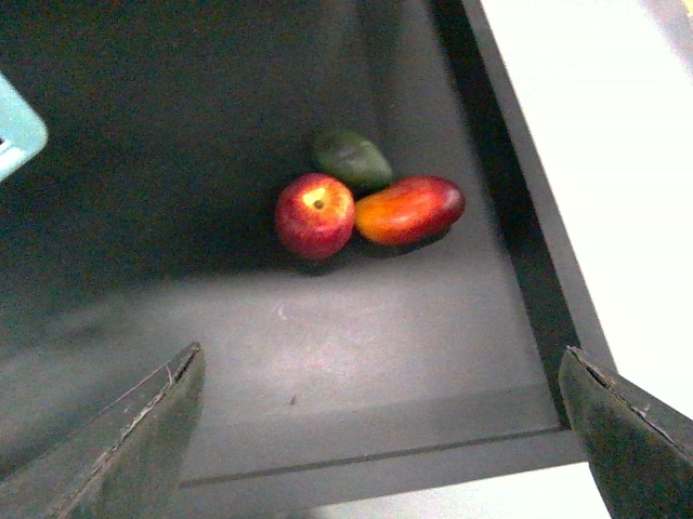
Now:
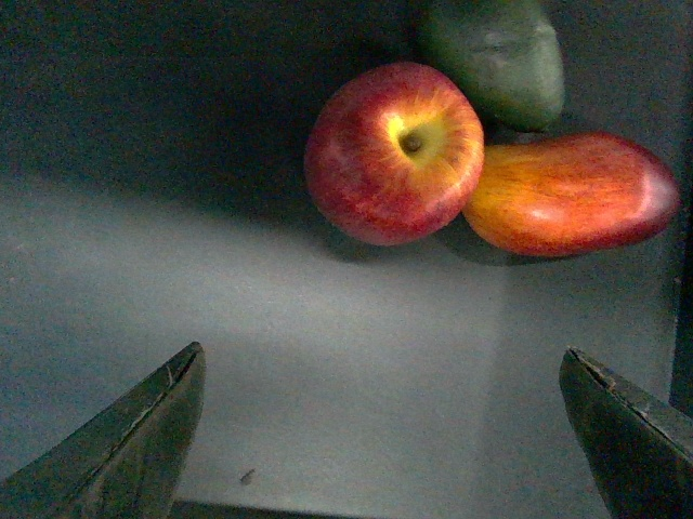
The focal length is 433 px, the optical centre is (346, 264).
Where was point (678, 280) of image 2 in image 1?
[503, 236]
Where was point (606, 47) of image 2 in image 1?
[414, 138]
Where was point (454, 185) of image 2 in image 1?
[341, 214]
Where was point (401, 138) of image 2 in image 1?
[311, 203]
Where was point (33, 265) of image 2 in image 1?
[159, 318]
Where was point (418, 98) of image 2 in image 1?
[314, 185]
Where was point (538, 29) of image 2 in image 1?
[362, 144]
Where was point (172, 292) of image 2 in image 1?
[229, 314]
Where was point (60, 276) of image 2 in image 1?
[173, 320]
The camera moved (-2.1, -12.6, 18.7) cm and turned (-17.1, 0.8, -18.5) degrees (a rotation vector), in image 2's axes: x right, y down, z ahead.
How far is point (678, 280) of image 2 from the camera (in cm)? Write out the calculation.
In image 1: (503, 236)
Lens distortion: small
Corrected for the turn = (503, 236) rotated by (17.1, -0.8, 18.5) degrees = (526, 157)
Parallax in x = 526 − 678 = -152 px
Pixels from centre = 526 − 346 = 180 px
Depth = (focal length × move right − pixels from centre × move ahead) / parallax = (433 × (-2.1) − 180 × 18.7) / (-152) = (-909.3 − 3366) / (-152) = -4275.3 / (-152) = 28.1 cm
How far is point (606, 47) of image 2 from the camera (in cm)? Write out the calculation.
In image 1: (414, 138)
Lens distortion: small
Corrected for the turn = (414, 138) rotated by (17.1, -0.8, 18.5) degrees = (481, 16)
Parallax in x = 481 − 606 = -125 px
Pixels from centre = 481 − 346 = 135 px
Depth = (focal length × move right − pixels from centre × move ahead) / parallax = (433 × (-2.1) − 135 × 18.7) / (-125) = (-909.3 − 2524.5) / (-125) = -3433.8 / (-125) = 27.5 cm
